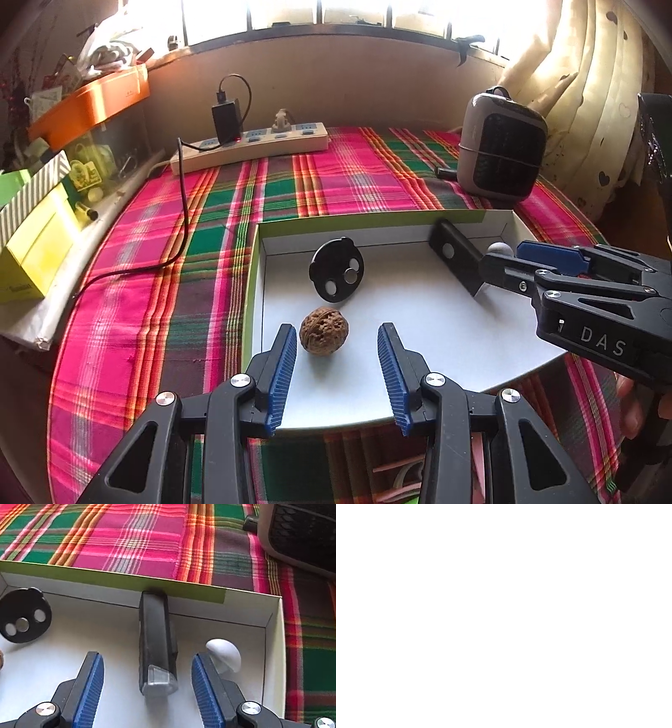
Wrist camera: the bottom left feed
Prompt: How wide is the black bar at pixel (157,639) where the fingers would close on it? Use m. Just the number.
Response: 0.022

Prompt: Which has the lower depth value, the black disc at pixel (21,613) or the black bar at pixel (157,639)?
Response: black bar

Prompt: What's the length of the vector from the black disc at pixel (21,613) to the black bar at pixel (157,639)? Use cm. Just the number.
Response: 10.6

